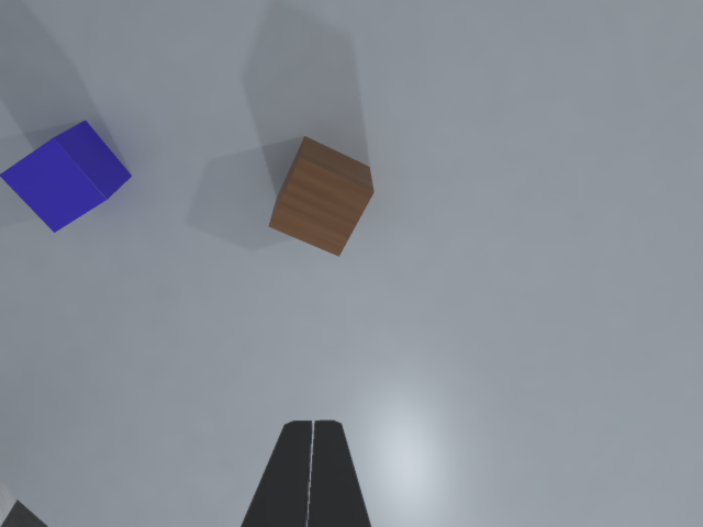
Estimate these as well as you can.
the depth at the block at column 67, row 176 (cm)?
24.8
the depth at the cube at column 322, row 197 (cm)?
25.2
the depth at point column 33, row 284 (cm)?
31.7
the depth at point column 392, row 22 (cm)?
25.1
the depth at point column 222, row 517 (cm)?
42.7
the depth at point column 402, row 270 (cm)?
31.8
